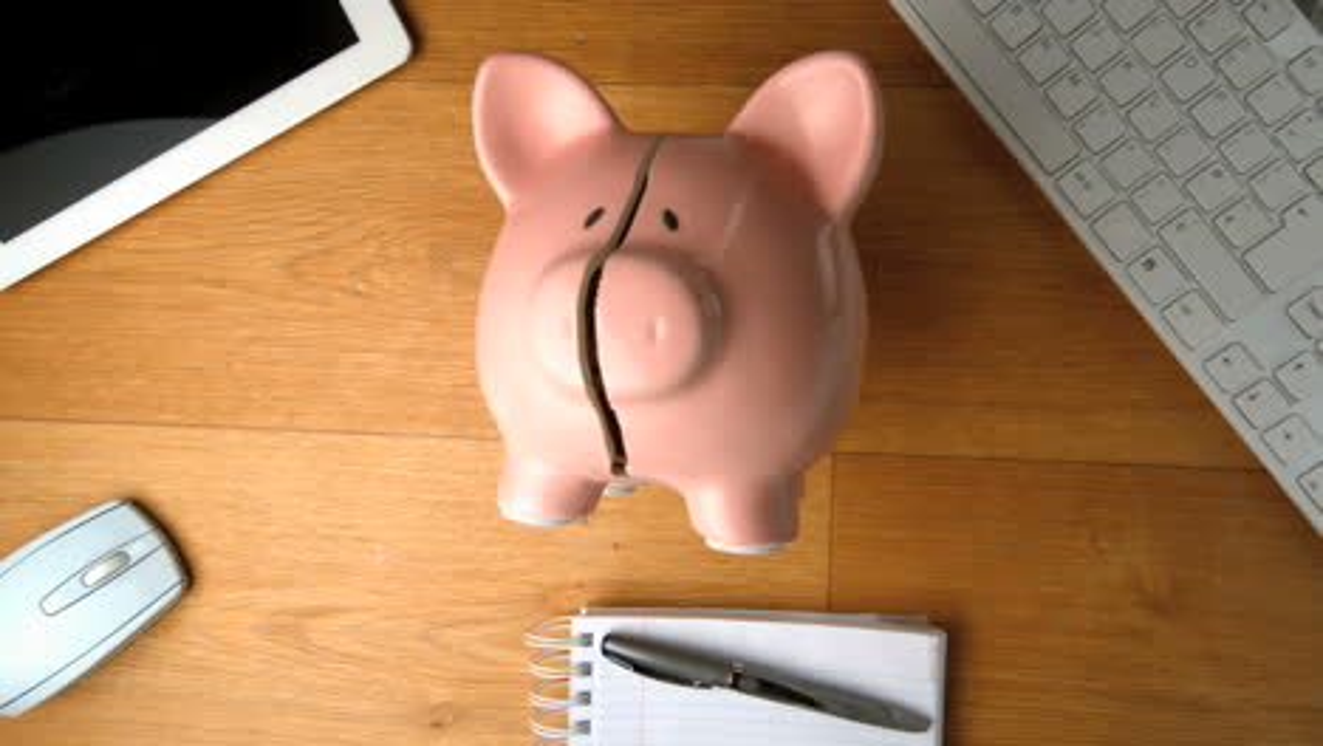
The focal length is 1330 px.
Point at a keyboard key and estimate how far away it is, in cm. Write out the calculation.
Location: (1211, 267)
Endpoints: (1174, 221), (1250, 309)
Apparent size = sqrt((1250 - 1174)^2 + (309 - 221)^2) = 116 px
True size: about 4.9 cm
Depth = focal length * true size / apparent size = 1330 * 4.9 / 116 = 56.2 cm
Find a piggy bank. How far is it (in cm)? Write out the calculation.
Location: (671, 295)
Endpoints: (654, 481), (694, 137)
Apparent size = sqrt((694 - 654)^2 + (481 - 137)^2) = 346 px
True size: about 11.8 cm
Depth = focal length * true size / apparent size = 1330 * 11.8 / 346 = 45.4 cm
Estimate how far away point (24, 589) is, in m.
0.603
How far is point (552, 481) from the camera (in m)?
0.484
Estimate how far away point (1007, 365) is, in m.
0.601
